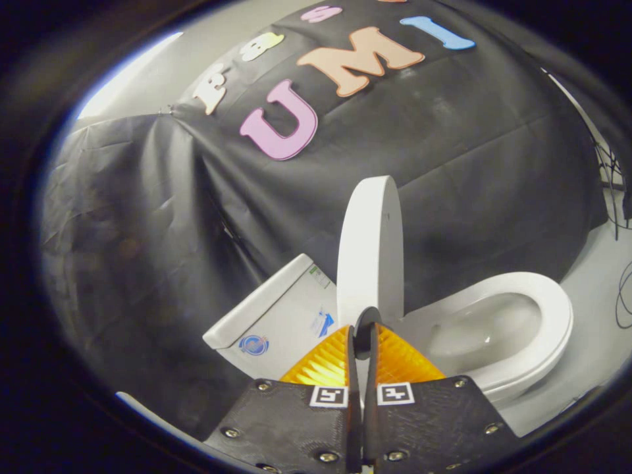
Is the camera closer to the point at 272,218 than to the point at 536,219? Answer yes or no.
No

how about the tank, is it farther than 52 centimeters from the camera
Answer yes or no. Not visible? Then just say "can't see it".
No

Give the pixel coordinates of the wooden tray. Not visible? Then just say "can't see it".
can't see it

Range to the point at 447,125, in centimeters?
48.0

